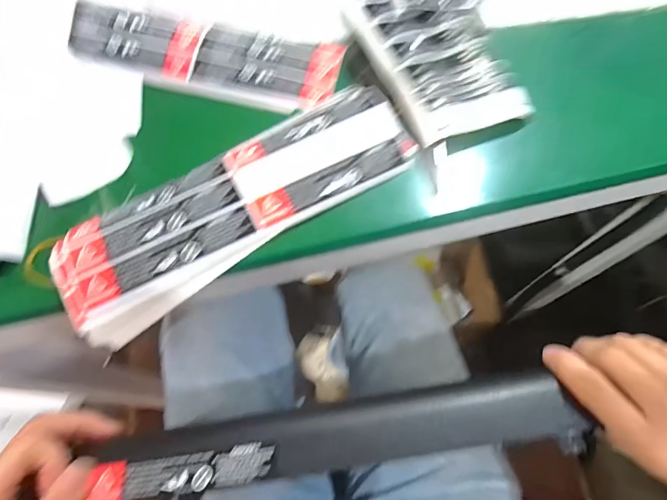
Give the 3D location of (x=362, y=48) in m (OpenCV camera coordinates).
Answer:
(0.025, -0.177, 0.334)

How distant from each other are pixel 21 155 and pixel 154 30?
8.62 inches

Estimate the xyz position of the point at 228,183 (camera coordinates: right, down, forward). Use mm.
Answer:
(-74, -47, 271)

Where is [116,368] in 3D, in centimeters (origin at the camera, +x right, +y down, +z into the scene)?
(-41.5, 22.6, 74.7)

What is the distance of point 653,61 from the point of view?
337mm

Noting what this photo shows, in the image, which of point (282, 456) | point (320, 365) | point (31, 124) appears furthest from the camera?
point (320, 365)

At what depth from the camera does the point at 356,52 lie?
0.335 metres

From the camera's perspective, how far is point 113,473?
246 millimetres

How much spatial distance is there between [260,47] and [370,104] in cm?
12.1

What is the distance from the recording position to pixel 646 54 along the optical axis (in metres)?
0.339

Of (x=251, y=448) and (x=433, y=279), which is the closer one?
(x=251, y=448)

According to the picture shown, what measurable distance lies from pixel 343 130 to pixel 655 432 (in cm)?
26.6

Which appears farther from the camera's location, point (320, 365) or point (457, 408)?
point (320, 365)

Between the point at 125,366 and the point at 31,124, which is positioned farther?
the point at 125,366

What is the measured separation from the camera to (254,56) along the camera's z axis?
0.328 meters

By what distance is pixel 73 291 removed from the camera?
0.814 feet

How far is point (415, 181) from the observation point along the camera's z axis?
0.301m

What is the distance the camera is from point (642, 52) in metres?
0.341

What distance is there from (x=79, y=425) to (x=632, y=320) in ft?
3.583

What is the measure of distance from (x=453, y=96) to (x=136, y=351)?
0.754 m

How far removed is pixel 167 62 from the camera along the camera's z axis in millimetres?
328

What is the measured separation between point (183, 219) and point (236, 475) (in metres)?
0.165

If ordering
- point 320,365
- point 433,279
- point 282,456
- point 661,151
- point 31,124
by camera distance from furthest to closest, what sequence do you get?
1. point 433,279
2. point 320,365
3. point 31,124
4. point 661,151
5. point 282,456
